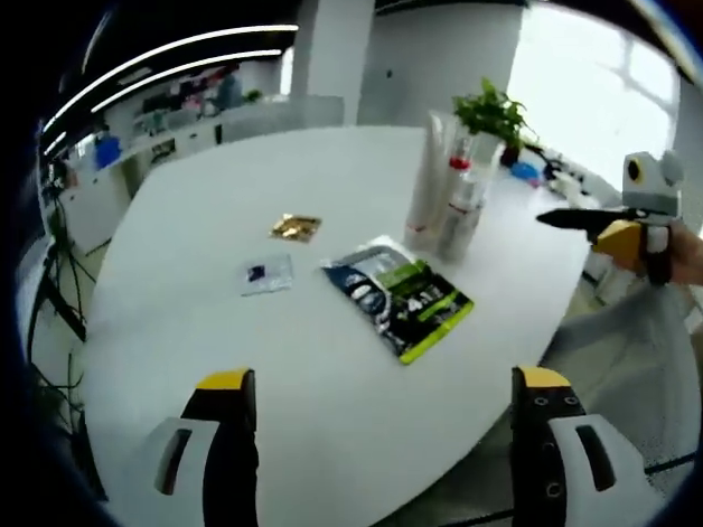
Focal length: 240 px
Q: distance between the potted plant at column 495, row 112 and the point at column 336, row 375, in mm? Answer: 1104 mm
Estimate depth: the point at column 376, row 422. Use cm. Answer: 15.8 cm
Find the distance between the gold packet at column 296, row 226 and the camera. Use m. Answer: 0.351 m
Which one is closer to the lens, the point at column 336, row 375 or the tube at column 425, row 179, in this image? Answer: the point at column 336, row 375
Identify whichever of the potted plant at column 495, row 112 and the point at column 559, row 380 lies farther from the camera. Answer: the potted plant at column 495, row 112
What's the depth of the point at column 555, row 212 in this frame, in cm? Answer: 20.6 cm
